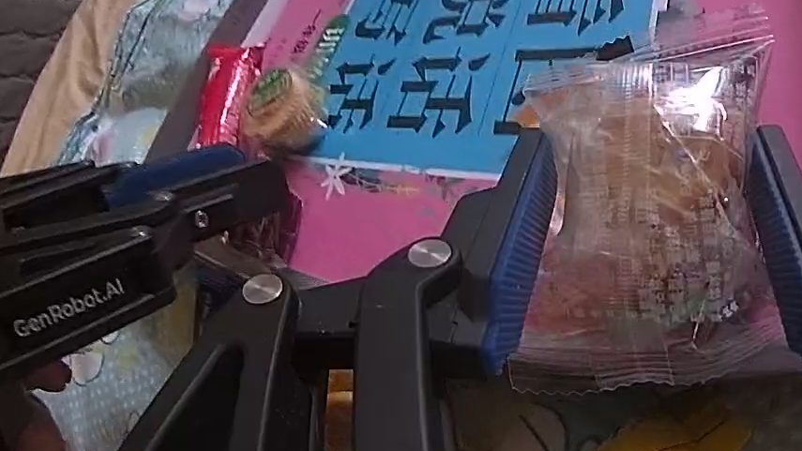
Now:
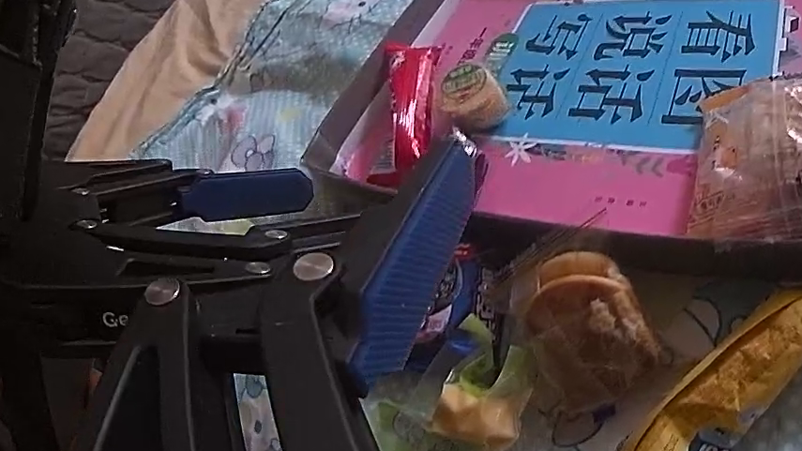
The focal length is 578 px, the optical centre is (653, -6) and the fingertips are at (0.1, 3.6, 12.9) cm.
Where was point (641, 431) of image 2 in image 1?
out of view
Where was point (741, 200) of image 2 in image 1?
[584, 253]
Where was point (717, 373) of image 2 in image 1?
out of view
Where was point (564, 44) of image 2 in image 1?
[394, 24]
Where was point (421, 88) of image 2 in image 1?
[232, 104]
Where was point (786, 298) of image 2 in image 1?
[635, 449]
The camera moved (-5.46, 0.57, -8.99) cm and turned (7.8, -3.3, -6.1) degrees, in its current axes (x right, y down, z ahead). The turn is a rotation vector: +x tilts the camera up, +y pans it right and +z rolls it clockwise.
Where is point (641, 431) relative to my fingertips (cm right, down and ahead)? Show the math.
Match in image 1: out of view, so can't triangulate
Depth ≈ 14.4 cm
Right of the camera ≈ -0.4 cm
Down from the camera ≈ 13.8 cm
Offset = (right, down, depth) − fingertips = (-0.4, 13.8, 14.4) − (0.1, 3.6, 12.9) = (-0.5, 10.2, 1.5) cm
Is that point where the fingertips would close? no
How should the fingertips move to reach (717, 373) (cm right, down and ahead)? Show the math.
Match in image 1: out of view, so can't triangulate
Depth ≈ 15.7 cm
Right of the camera ≈ 2.1 cm
Down from the camera ≈ 12.3 cm
Offset = (right, down, depth) − fingertips = (2.1, 12.3, 15.7) − (0.1, 3.6, 12.9) = (2.0, 8.7, 2.8) cm
Is that point where the fingertips would close? no
